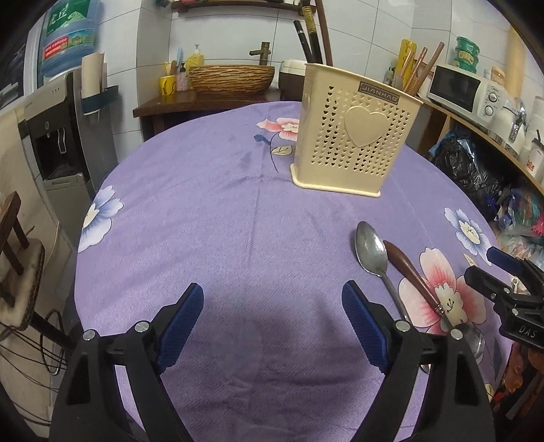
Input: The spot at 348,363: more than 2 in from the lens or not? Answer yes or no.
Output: yes
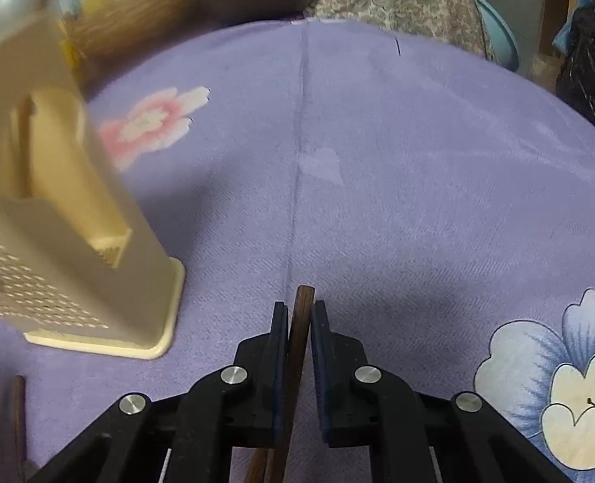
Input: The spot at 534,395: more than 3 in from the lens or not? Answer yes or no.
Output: yes
